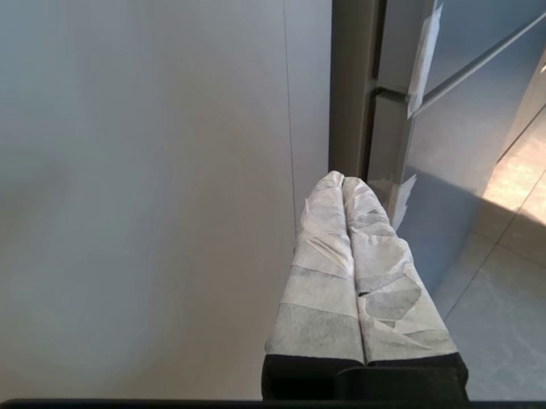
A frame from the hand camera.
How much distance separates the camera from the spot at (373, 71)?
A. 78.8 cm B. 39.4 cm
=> B.
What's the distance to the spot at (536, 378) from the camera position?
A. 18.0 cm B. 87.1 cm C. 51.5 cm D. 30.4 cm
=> B.
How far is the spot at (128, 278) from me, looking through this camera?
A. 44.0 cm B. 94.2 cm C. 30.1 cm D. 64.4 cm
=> C.
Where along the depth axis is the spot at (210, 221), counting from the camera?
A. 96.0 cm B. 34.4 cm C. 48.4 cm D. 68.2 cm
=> B.
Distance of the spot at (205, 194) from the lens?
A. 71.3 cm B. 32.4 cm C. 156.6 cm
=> B.
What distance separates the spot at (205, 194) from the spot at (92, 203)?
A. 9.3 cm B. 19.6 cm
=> A.
